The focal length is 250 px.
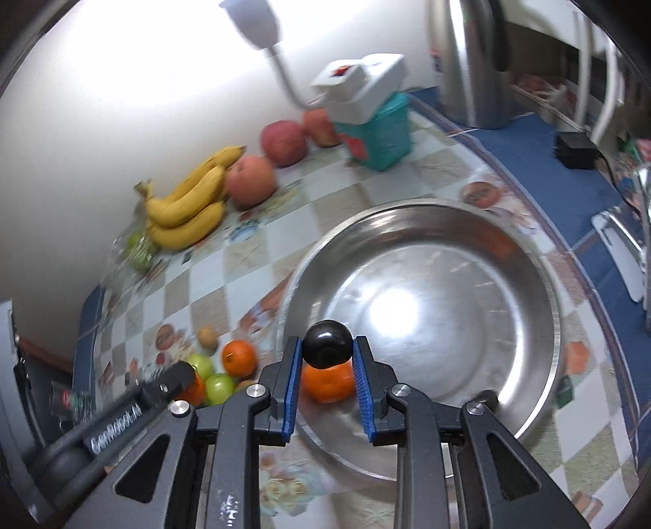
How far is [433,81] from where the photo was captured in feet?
1.135

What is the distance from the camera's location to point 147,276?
39.5cm

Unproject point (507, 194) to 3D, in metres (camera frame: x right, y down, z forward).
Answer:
(0.203, -0.095, 0.210)

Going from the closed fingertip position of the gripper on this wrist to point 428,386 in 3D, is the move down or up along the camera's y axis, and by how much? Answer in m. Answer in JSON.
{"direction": "down", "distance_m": 0.048}

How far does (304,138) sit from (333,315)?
273 millimetres

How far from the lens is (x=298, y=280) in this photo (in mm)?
221

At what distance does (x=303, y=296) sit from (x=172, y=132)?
39.3 cm

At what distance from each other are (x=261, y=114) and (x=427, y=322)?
1.340ft

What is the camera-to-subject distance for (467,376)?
164 millimetres

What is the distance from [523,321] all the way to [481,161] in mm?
202

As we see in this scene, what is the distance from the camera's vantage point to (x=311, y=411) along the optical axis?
17.7 centimetres

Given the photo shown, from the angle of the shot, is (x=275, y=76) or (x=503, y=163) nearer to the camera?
(x=503, y=163)

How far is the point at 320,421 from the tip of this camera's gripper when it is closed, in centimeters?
8.6

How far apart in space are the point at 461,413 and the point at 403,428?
2.2cm

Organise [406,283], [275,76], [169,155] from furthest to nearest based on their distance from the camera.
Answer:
[169,155], [275,76], [406,283]

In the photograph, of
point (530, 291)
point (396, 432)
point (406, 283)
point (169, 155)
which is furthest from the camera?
point (169, 155)

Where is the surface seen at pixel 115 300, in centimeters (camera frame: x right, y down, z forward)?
(-48.1, 4.8, 42.4)

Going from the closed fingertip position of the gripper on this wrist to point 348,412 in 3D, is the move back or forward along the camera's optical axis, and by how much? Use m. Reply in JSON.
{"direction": "forward", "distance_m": 0.055}

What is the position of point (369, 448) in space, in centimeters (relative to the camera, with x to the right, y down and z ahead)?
(3.5, 13.0, 15.9)

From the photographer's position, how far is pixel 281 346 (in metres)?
0.200

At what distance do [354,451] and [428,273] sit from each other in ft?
0.533

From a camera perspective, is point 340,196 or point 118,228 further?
point 118,228

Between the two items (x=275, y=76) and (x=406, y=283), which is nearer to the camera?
(x=406, y=283)

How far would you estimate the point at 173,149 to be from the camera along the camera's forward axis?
1.163ft

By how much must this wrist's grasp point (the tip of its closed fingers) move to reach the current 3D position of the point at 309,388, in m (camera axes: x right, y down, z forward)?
(-0.013, 0.047, 0.050)

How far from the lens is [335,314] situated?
227 millimetres

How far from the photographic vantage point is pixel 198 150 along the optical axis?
370mm
